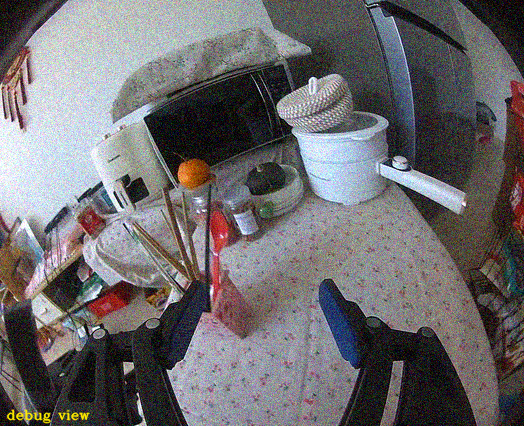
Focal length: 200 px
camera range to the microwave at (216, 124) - 52.2 centimeters
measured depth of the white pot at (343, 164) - 37.7 centimeters
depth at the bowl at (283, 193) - 45.2 centimeters
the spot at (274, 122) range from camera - 56.5 centimeters
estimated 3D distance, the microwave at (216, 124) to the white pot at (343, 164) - 37.8 centimeters
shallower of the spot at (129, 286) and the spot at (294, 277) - The spot at (294, 277)
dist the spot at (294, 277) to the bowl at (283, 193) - 19.2 centimeters
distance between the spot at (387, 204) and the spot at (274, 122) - 40.7 centimeters
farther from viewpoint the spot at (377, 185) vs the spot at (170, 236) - The spot at (170, 236)
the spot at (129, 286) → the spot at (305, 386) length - 111.0 centimeters
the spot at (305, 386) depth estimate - 21.0 centimeters
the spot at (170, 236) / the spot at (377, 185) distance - 65.0 centimeters
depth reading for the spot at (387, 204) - 41.4 centimeters
